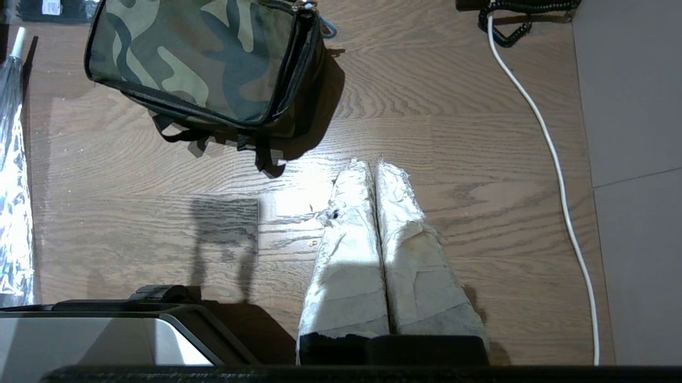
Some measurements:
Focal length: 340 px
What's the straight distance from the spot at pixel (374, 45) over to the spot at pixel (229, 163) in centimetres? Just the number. 36
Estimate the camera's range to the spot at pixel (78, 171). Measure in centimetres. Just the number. 67
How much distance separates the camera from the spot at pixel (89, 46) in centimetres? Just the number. 52
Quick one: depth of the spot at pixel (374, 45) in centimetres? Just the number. 66
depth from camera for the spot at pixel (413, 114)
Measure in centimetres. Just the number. 64
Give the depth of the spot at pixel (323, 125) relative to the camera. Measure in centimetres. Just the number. 65
